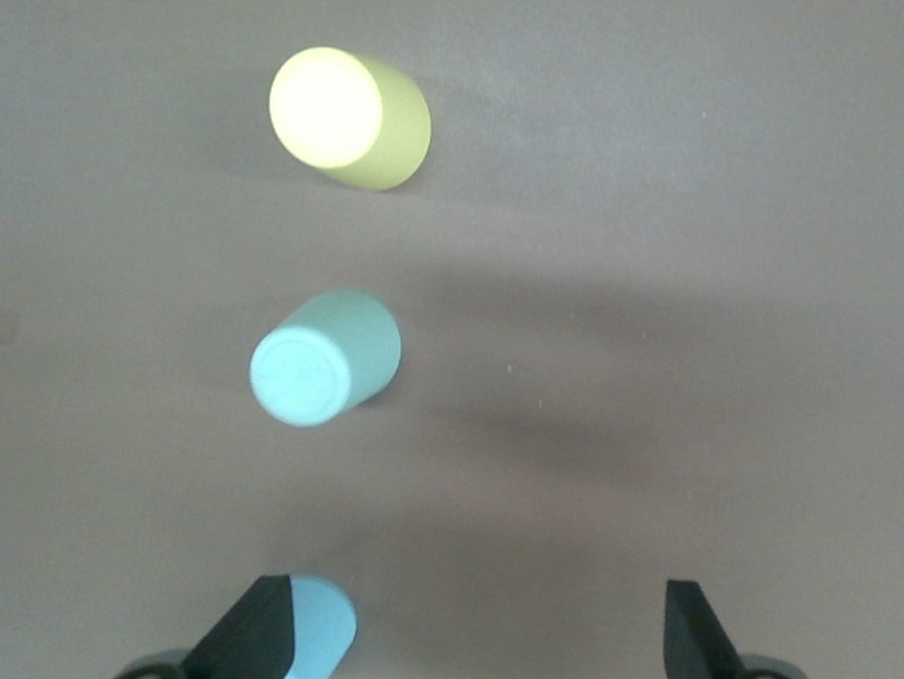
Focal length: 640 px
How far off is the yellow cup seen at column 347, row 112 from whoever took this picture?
30.7 cm
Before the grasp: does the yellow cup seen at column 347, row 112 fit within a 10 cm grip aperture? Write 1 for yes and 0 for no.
1
